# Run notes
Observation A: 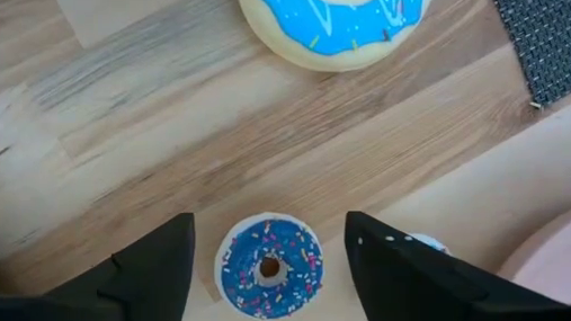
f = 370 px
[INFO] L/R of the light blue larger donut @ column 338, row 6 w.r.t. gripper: right
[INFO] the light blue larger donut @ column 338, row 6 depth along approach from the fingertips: 6 centimetres
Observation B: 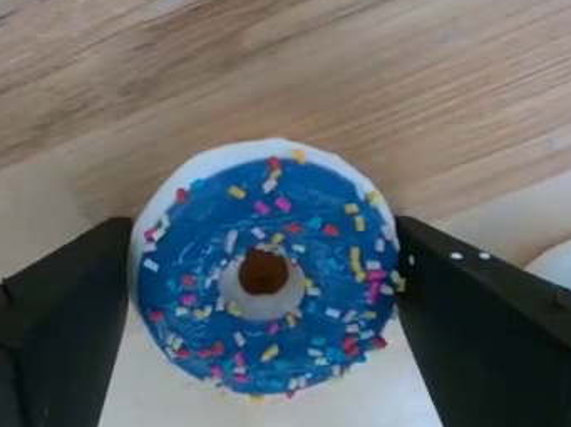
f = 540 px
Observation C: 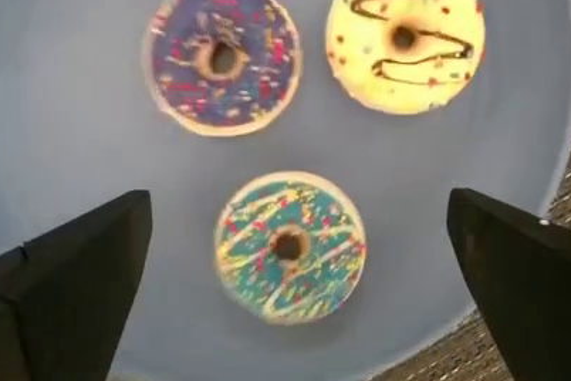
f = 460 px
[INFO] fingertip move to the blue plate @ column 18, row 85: left by 9 centimetres, up by 2 centimetres and forward by 5 centimetres
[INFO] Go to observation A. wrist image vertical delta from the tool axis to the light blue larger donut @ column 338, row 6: up by 7 centimetres
